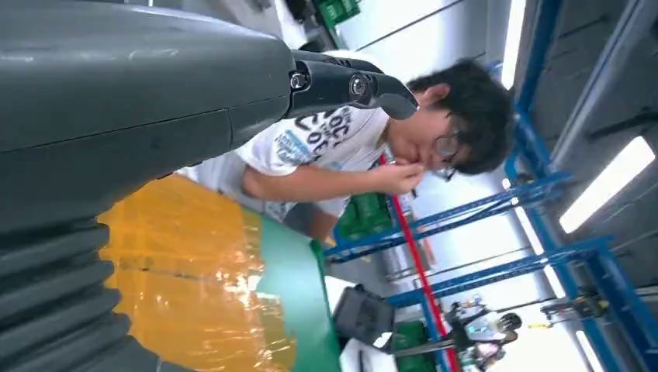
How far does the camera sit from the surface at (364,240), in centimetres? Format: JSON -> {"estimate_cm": 234.3}
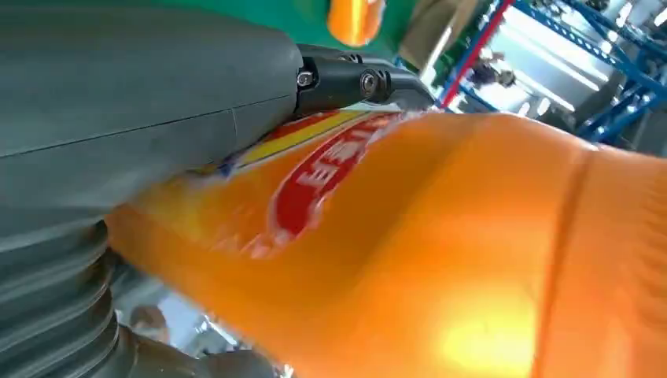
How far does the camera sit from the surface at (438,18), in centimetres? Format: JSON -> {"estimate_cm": 93.1}
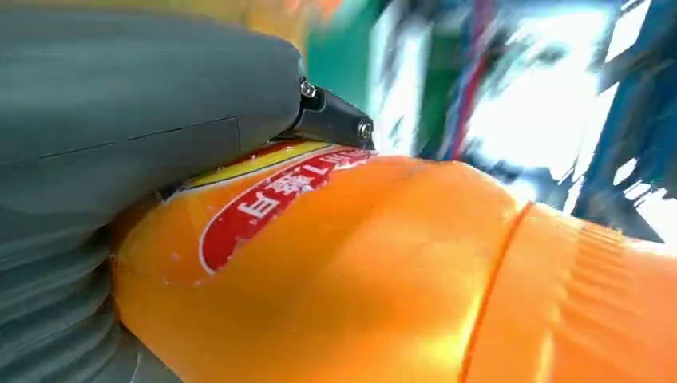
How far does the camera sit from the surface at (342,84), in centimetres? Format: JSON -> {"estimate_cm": 61.6}
